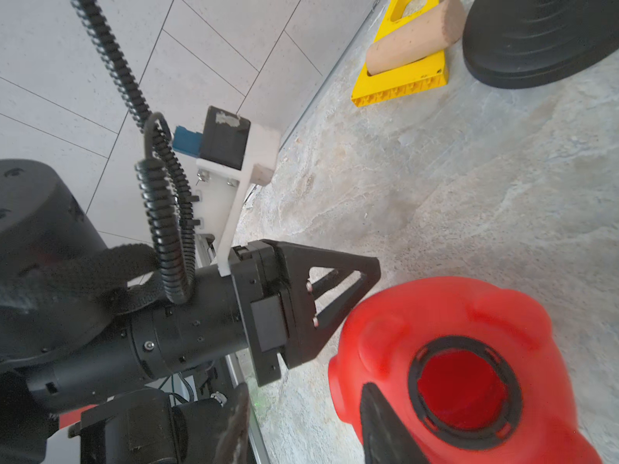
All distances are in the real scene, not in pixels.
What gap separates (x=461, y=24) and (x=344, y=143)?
0.466ft

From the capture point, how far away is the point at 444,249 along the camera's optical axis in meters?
0.225

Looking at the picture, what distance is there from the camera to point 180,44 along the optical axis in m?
0.346

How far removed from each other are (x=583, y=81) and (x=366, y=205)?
0.177 meters

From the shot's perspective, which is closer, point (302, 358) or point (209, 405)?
point (302, 358)

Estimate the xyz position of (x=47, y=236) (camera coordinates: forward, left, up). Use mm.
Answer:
(105, 108, -2)

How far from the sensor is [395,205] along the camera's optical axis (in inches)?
10.39

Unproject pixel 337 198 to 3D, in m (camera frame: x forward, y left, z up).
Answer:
(0.313, -0.032, 0.036)

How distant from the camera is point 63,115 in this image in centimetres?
33.3

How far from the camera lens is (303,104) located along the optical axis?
1.513ft

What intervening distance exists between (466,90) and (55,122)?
47.6 centimetres

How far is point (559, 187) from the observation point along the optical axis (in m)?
0.188

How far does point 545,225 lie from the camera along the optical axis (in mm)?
188

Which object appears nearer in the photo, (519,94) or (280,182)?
(519,94)

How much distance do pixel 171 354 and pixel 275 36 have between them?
1.343 ft

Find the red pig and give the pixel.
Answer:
[448,309]

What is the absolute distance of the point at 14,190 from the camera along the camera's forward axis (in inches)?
4.15

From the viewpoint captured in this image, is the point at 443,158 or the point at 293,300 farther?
the point at 443,158
